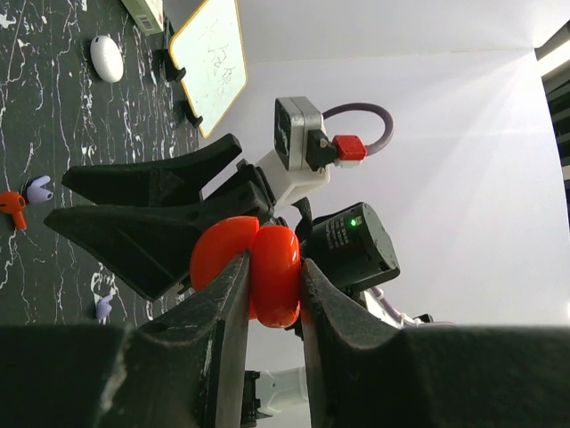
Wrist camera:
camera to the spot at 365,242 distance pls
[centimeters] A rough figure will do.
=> 26 cm
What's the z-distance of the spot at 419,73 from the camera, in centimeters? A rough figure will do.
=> 96 cm
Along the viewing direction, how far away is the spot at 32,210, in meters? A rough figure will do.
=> 0.27 m
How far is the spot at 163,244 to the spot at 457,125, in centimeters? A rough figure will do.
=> 95 cm
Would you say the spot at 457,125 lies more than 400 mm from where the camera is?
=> yes
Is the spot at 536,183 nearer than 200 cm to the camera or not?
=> yes
